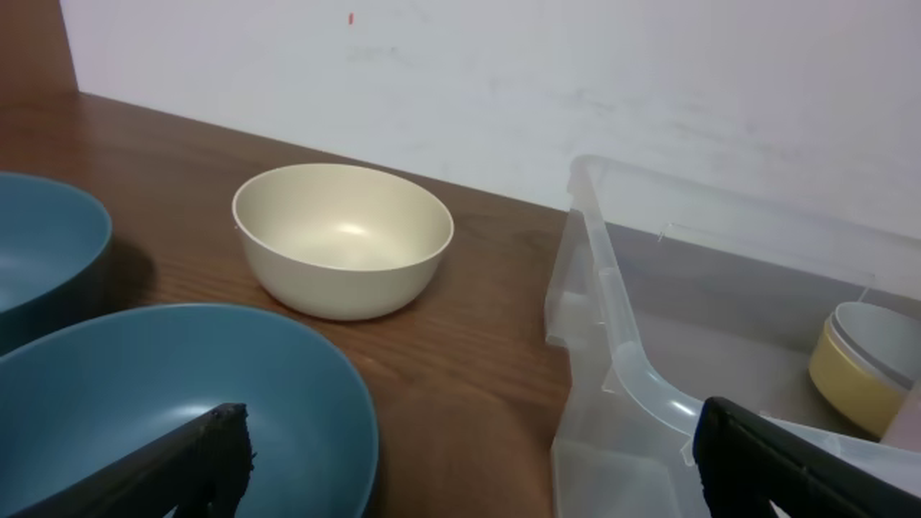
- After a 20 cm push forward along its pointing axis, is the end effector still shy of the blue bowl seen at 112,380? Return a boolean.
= false
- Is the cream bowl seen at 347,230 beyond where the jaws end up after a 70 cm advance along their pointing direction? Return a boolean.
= false
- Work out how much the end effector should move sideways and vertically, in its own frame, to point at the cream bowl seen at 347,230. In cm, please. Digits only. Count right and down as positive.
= (-11, 10)
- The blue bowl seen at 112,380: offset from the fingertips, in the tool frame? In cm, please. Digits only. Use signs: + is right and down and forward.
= (-18, 9, 11)
